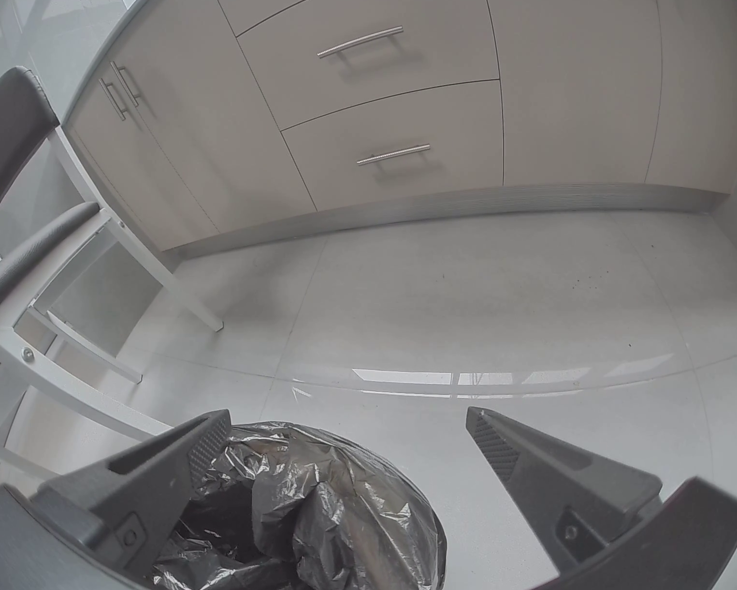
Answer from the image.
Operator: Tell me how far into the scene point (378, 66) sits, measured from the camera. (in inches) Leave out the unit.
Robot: 13.6
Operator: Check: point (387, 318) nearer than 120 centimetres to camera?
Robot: yes
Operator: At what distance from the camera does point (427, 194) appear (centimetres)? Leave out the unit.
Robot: 59.8
